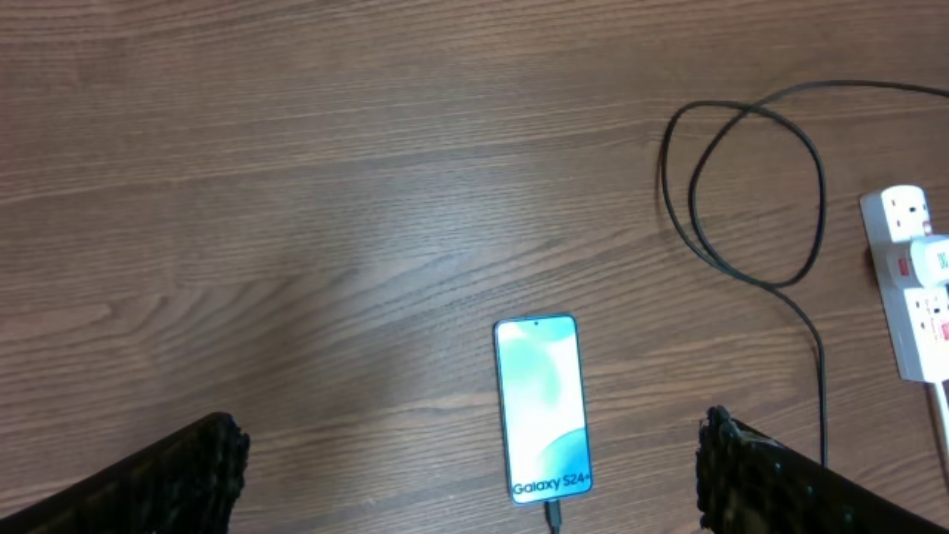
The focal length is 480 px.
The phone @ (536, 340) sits 13.2 inches from the gripper's fingertips.
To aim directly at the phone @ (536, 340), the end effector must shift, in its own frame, down.
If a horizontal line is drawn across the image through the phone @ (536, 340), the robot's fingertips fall below it.
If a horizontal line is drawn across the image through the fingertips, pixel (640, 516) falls below it.
